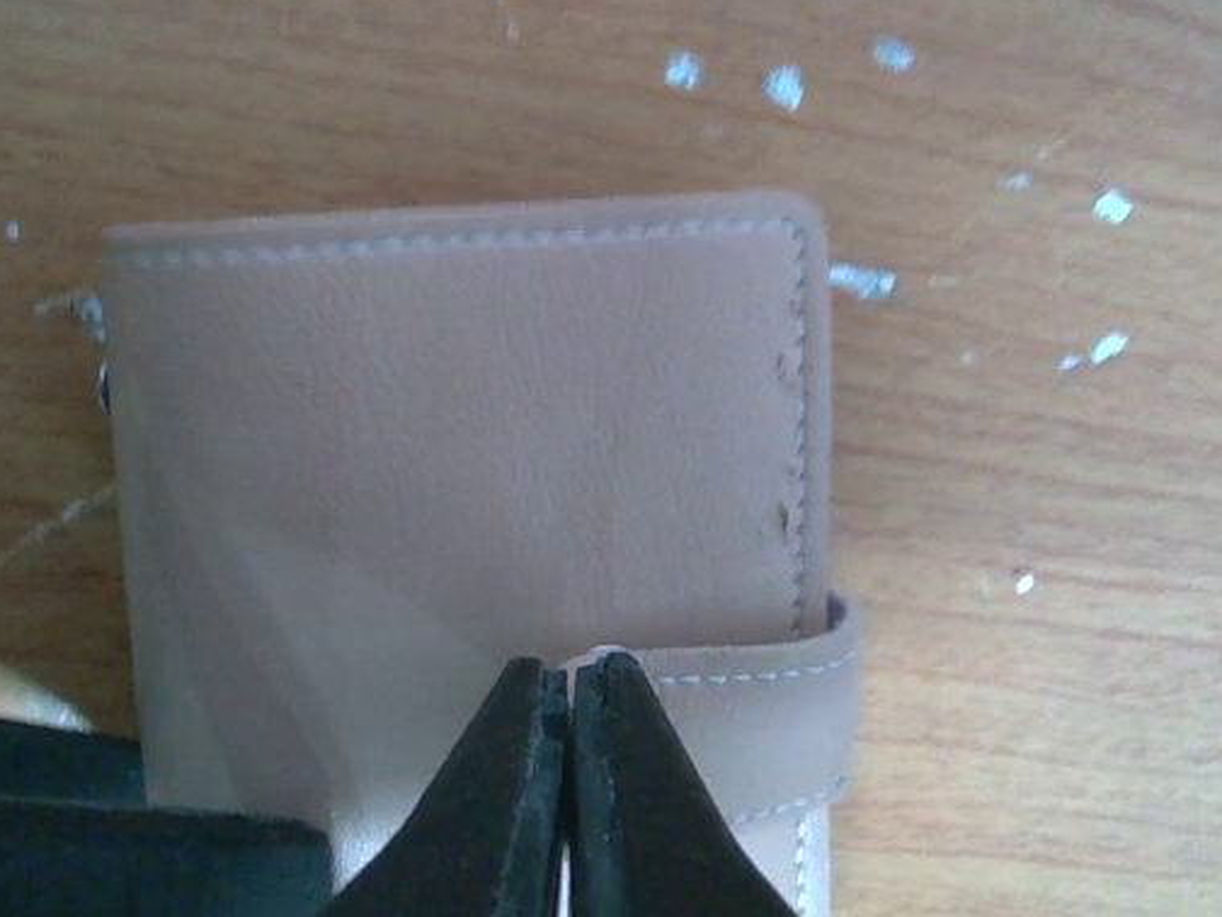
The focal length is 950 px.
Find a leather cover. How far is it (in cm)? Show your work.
Pixel: (430, 447)
Edges: (129, 597), (827, 561)
Apparent size = sqrt((827 - 129)^2 + (597 - 561)^2) = 699 px
Actual size ≈ 7.5 cm
Distance from the camera = focal length * actual size / apparent size = 950 * 7.5 / 699 = 10.2 cm
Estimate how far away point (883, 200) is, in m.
0.116
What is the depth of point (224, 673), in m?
0.099
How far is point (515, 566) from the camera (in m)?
0.099
